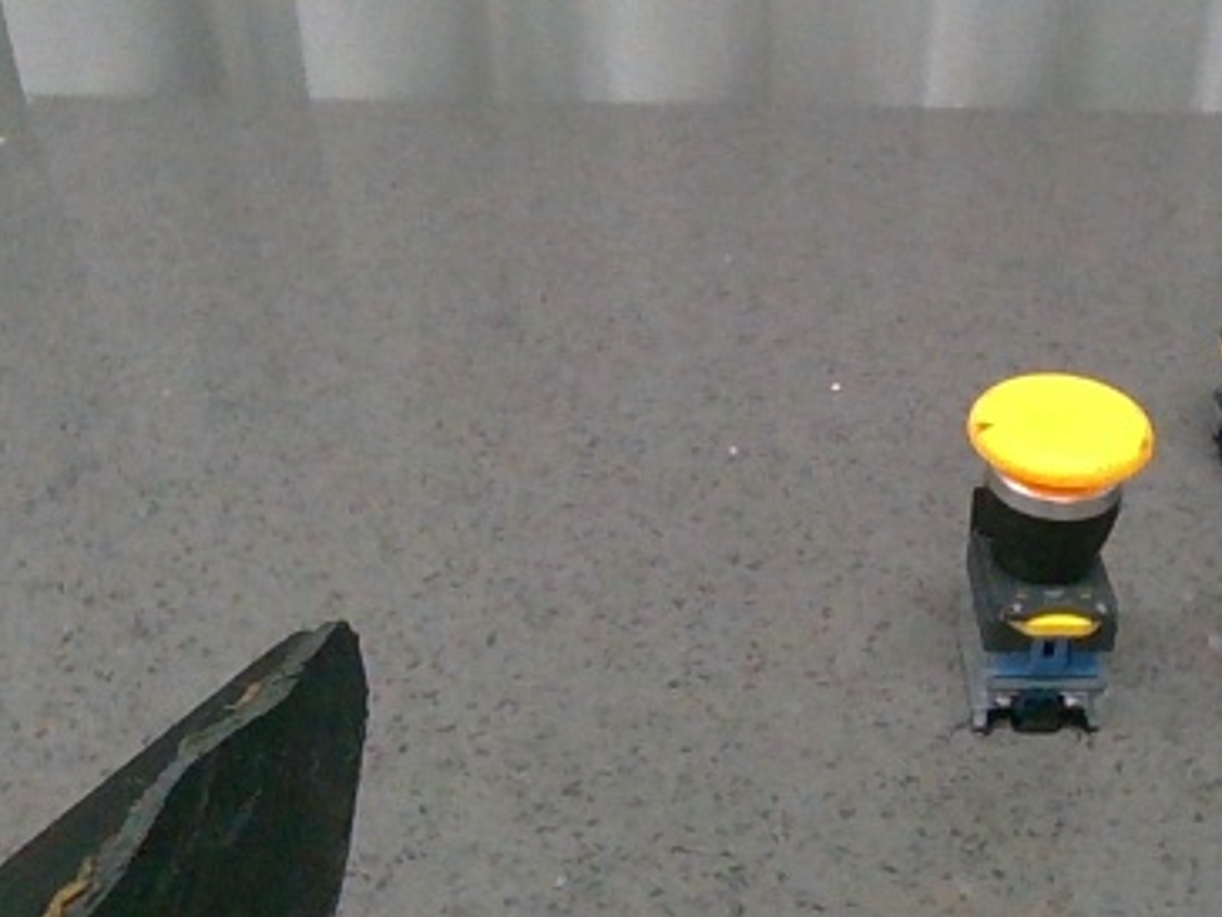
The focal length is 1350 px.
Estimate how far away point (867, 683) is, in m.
0.32
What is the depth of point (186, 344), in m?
0.46
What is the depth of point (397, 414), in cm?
42.1
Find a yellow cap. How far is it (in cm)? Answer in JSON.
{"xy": [1059, 434], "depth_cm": 27.7}
